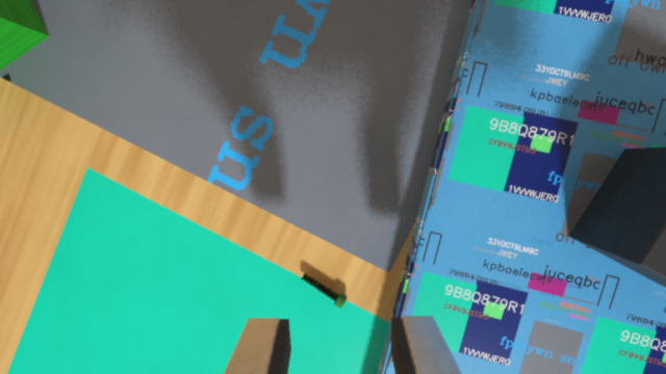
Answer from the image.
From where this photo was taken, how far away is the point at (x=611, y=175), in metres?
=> Close to 0.100 metres.
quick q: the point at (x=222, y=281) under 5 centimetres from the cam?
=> Nope
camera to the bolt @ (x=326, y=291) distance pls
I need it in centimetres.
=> About 12.3 centimetres.
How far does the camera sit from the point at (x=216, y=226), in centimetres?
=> About 12.9 centimetres.
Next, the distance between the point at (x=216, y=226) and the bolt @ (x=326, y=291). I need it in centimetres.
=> I'd say 4.5 centimetres.
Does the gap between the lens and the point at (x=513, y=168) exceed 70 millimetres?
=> Yep
